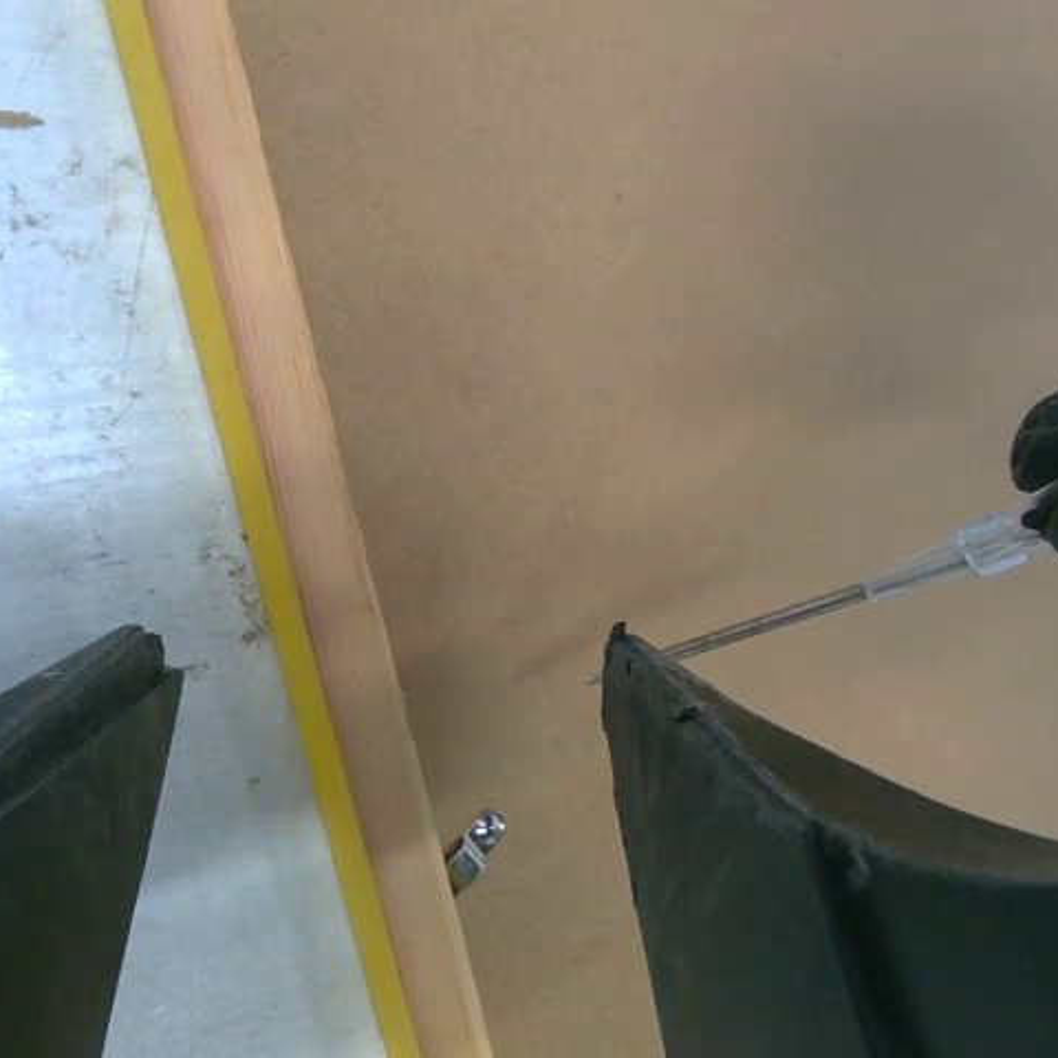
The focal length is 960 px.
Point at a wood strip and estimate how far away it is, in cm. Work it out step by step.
Pixel: (375, 715)
Opposite edges: (284, 536), (355, 518)
Size in pixels = sqrt((355 - 284)**2 + (536 - 518)**2) = 73 px
Physical size ~ 1.5 cm
Distance = focal length * physical size / size in pixels = 960 * 1.5 / 73 = 19.7 cm
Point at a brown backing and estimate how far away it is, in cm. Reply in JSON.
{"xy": [713, 243], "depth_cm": 23.7}
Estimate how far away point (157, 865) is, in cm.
17.6
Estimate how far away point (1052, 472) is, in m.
0.144
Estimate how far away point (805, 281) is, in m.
0.252
